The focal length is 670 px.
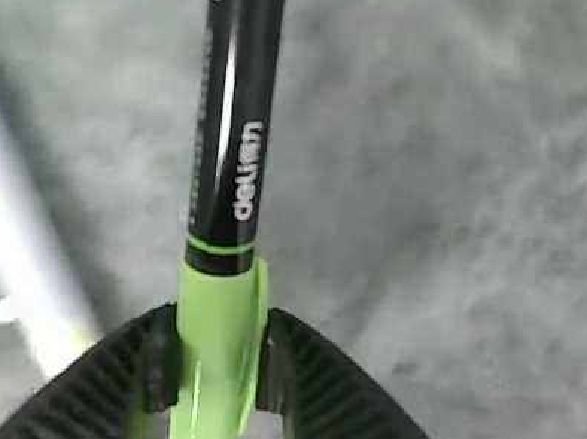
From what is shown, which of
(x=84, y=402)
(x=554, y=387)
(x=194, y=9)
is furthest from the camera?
(x=554, y=387)

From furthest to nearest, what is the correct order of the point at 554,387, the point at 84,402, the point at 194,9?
the point at 554,387, the point at 194,9, the point at 84,402

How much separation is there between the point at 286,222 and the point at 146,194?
29 mm

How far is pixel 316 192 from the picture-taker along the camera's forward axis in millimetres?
137

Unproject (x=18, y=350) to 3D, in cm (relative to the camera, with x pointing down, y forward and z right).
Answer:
(2.9, 14.5, -6.0)

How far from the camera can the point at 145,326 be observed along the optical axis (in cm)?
11.9

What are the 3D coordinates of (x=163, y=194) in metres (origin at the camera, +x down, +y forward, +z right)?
(-0.005, 0.135, -0.026)

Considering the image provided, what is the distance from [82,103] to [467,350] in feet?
0.319

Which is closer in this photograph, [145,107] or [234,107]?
[234,107]

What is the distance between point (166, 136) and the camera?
0.131m

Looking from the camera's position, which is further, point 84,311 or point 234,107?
point 84,311

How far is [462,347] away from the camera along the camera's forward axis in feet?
0.495

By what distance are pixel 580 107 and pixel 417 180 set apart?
0.034m

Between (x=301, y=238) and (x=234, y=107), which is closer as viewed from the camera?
(x=234, y=107)

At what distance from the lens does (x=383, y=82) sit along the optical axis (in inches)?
5.10

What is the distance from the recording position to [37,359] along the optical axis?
0.144 metres

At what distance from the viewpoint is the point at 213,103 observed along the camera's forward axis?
100 mm

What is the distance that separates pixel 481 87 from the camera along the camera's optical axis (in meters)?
0.131

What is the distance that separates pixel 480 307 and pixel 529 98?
0.045m

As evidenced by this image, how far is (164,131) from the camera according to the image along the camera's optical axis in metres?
0.131

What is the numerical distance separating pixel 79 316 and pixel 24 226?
22mm

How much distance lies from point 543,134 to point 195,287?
7.4cm

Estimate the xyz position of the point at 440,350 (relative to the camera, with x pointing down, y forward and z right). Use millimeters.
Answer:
(29, 151, 33)
